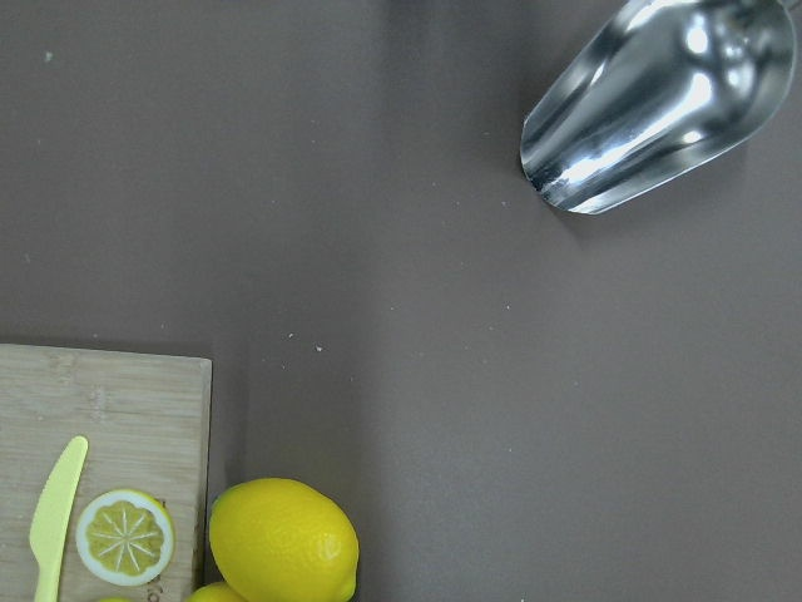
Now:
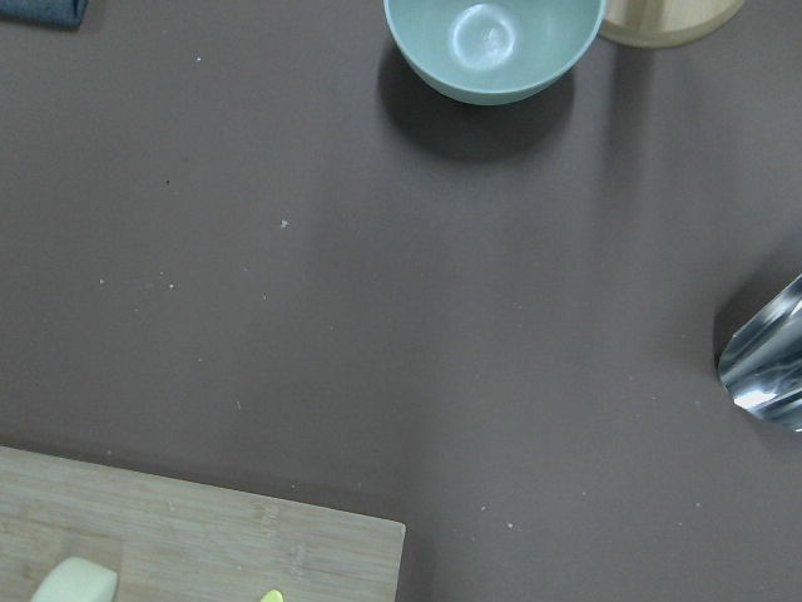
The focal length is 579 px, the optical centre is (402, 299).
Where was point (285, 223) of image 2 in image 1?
[49, 56]
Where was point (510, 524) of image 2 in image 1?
[319, 348]
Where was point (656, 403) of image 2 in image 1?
[460, 207]
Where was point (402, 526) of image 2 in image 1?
[204, 360]
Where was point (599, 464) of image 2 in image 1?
[405, 277]
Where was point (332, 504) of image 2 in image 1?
[136, 349]
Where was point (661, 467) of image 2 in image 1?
[468, 273]
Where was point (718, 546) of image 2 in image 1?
[531, 346]
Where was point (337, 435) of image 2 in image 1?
[133, 278]
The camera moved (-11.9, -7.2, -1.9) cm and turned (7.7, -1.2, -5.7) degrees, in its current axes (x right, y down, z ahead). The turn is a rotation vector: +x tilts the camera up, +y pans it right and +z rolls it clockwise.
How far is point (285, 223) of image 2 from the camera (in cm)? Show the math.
Same point in image 1: (49, 56)
Lens distortion: small
Corrected for the turn = (49, 56) rotated by (-7.7, 1.2, 5.7) degrees = (102, 115)
Shift in x = 102 − 285 = -183 px
Pixels from centre = 102 − 402 = -300 px
Depth = (focal length × move right − pixels from centre × move ahead) ÷ shift = (579 × (-11.9) − (-300) × (-1.9)) ÷ (-183) = (-6890.1 − 570) ÷ (-183) = -7460.1 ÷ (-183) = 40.8 cm
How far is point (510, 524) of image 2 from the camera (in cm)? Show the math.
Same point in image 1: (319, 348)
Lens distortion: small
Corrected for the turn = (319, 348) rotated by (-7.7, 1.2, 5.7) degrees = (321, 419)
Shift in x = 321 − 510 = -189 px
Pixels from centre = 321 − 402 = -81 px
Depth = (focal length × move right − pixels from centre × move ahead) ÷ shift = (579 × (-11.9) − (-81) × (-1.9)) ÷ (-189) = (-6890.1 − 153.9) ÷ (-189) = -7044 ÷ (-189) = 37.3 cm
